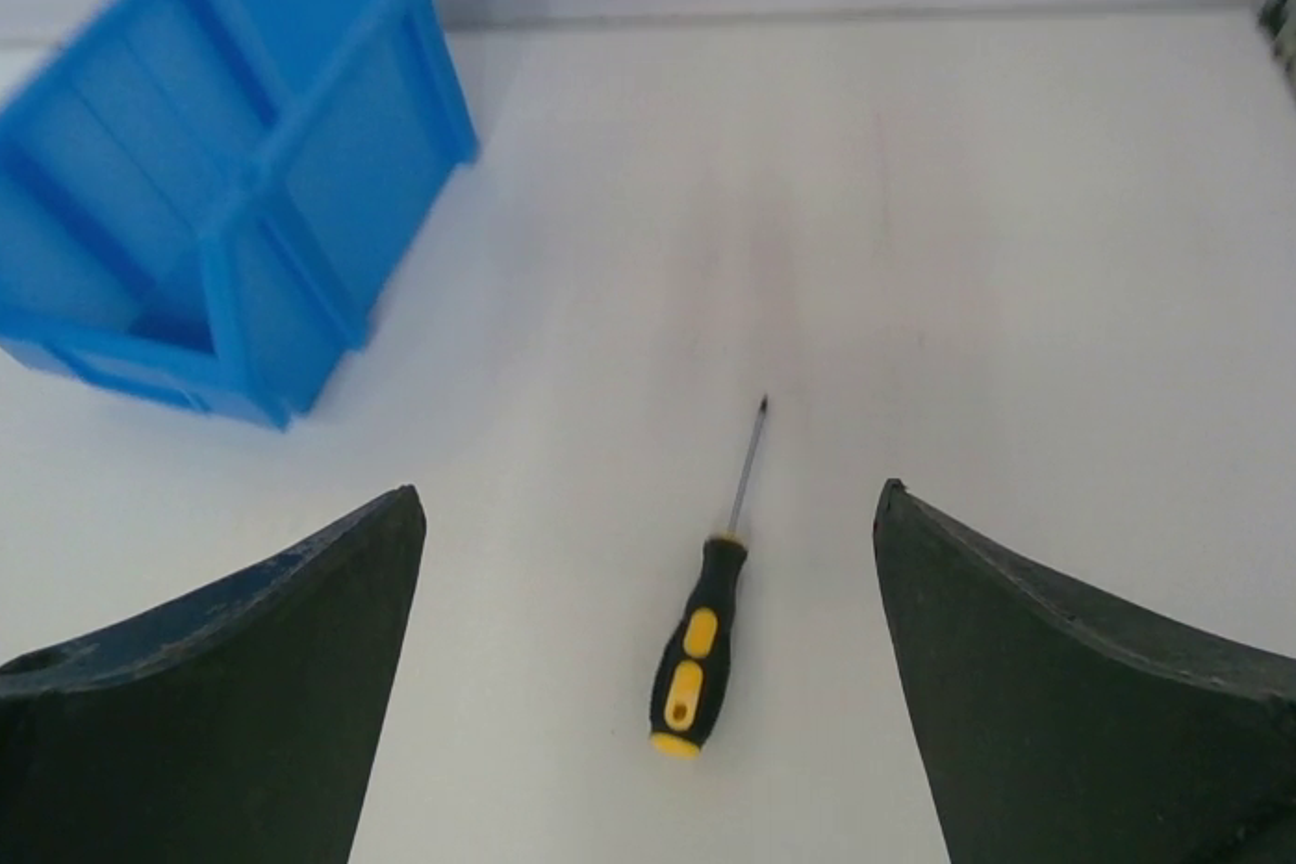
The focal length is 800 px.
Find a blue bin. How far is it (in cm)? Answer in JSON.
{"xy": [180, 206], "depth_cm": 43.8}
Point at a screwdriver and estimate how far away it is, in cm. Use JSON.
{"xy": [694, 668], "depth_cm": 28.1}
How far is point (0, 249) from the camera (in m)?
0.354
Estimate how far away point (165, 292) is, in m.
0.433
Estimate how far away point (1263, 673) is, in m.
0.069
